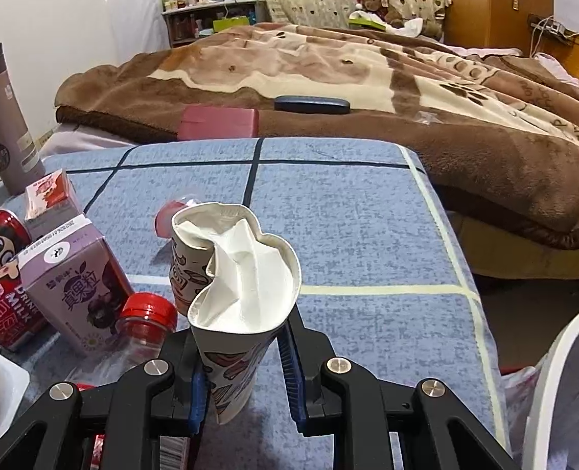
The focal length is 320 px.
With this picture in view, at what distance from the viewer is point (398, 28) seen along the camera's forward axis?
1.76m

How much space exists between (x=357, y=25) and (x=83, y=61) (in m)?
1.83

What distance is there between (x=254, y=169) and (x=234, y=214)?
0.21m

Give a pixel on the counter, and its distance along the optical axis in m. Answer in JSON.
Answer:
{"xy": [351, 208], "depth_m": 0.250}

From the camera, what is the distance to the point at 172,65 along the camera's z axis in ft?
2.26

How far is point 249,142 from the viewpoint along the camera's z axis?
1.112ft

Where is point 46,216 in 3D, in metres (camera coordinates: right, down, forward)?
(-0.207, -0.015, 0.212)

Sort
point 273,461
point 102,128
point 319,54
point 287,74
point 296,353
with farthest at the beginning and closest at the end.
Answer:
point 319,54 > point 287,74 > point 102,128 > point 273,461 > point 296,353

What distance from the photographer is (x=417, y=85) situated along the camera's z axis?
67.0 cm

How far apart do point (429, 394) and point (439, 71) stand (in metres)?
1.04

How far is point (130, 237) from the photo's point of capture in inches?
9.08

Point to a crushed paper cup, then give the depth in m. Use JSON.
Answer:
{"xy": [239, 284], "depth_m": 0.082}

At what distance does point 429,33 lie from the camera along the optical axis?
1768mm

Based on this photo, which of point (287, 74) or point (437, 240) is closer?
point (437, 240)

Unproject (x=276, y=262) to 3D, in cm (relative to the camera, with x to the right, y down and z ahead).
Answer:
(-0.4, 0.8, 9.1)

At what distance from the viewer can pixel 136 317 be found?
0.436 feet

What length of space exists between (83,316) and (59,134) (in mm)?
549

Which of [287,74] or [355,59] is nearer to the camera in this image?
[287,74]

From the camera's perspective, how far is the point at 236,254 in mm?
89
